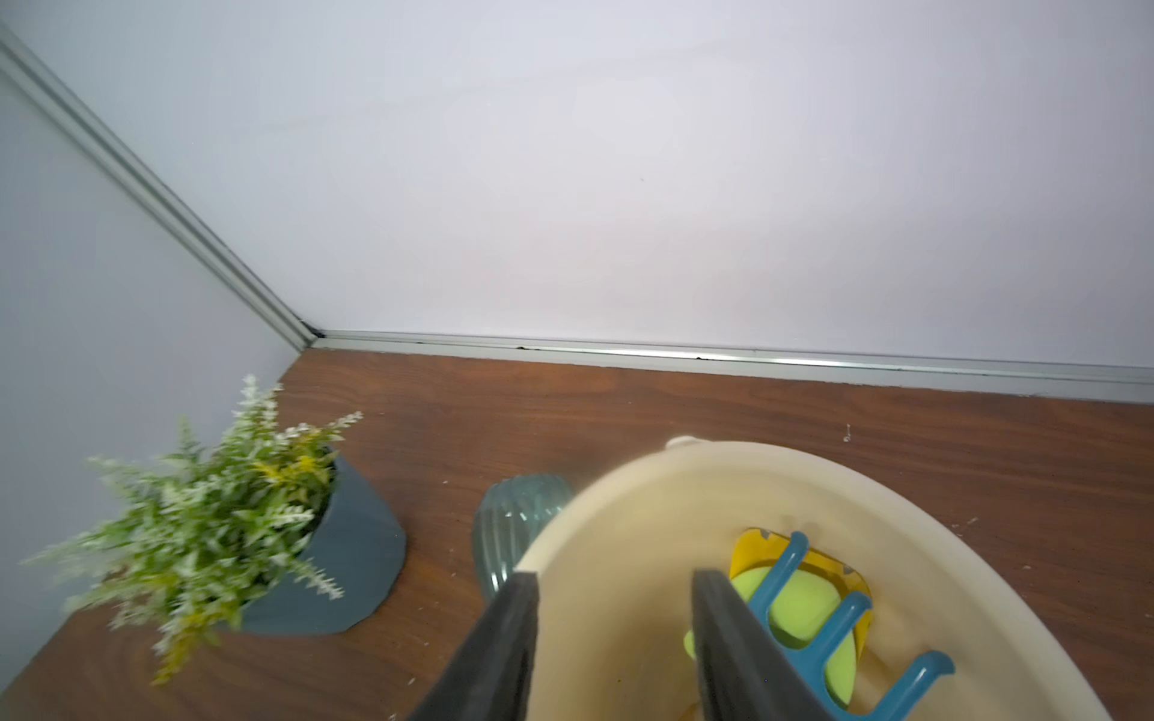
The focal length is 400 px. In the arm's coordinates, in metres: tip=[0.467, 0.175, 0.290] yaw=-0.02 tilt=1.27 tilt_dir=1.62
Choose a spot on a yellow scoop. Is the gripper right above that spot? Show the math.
Yellow scoop: at (752, 548)
Going straight down, the gripper lands: below the picture
Error right in the picture: about 0.052 m
Error up in the picture: about 0.052 m
Picture right, in the arm's axes = (cos(yaw), sin(yaw)) = (cos(-0.02), sin(-0.02)) = (1.000, -0.020)
Picture up, in the arm's axes = (-sin(yaw), cos(yaw)) = (0.020, 1.000)
Move = error right * picture right + error up * picture up = 0.052 * (1.000, -0.020) + 0.052 * (0.020, 1.000) = (0.053, 0.051) m
Target = tip + move = (0.467, 0.175) + (0.053, 0.051) = (0.520, 0.226) m
Length of the move = sqrt(0.053^2 + 0.051^2) = 0.074 m
Lined up (within 0.02 m)? 0.074 >= 0.02, so no
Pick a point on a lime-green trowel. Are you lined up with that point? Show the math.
Lime-green trowel: at (806, 602)
Going straight down, the gripper lands: below the picture
Error right in the picture: about 0.067 m
Error up in the picture: about 0.025 m
Picture right, in the arm's axes = (cos(yaw), sin(yaw)) = (cos(-0.02), sin(-0.02)) = (1.000, -0.020)
Picture up, in the arm's axes = (-sin(yaw), cos(yaw)) = (0.020, 1.000)
Move = error right * picture right + error up * picture up = 0.067 * (1.000, -0.020) + 0.025 * (0.020, 1.000) = (0.068, 0.024) m
Target = tip + move = (0.467, 0.175) + (0.068, 0.024) = (0.535, 0.199) m
Length of the move = sqrt(0.068^2 + 0.024^2) = 0.072 m
Lined up (within 0.02 m)? 0.072 >= 0.02, so no
